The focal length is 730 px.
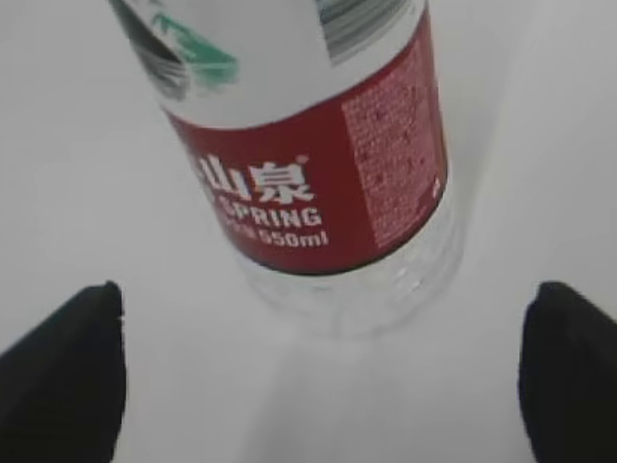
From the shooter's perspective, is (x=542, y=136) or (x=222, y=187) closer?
(x=222, y=187)

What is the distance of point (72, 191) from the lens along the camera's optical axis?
0.259 metres

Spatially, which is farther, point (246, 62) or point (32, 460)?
point (246, 62)

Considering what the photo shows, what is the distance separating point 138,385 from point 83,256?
0.175 feet

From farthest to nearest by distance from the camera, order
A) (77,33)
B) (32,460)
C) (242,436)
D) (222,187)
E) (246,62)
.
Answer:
1. (77,33)
2. (242,436)
3. (222,187)
4. (246,62)
5. (32,460)

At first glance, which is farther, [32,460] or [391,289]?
[391,289]

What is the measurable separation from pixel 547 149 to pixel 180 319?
4.79 inches

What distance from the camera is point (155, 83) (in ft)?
0.454

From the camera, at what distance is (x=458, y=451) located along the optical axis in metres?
0.178

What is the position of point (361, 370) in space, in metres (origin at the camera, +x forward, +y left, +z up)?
(0.196, -0.014, -0.036)

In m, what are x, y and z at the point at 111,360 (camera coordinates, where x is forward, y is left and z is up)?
(0.109, 0.028, -0.018)

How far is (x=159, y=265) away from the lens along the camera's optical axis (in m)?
0.231

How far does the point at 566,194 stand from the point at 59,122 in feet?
0.613

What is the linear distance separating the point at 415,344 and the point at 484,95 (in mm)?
95

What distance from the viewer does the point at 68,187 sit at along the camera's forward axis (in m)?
0.261

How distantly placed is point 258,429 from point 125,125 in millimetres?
133

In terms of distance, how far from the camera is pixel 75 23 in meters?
0.322

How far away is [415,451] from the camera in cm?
18.0

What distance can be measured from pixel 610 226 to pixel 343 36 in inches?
4.61

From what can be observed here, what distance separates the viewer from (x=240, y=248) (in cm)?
18.0

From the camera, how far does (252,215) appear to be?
15.9 centimetres

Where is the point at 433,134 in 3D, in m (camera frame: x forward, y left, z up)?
(0.161, -0.028, 0.021)

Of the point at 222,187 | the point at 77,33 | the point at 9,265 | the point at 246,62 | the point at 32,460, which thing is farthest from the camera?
the point at 77,33
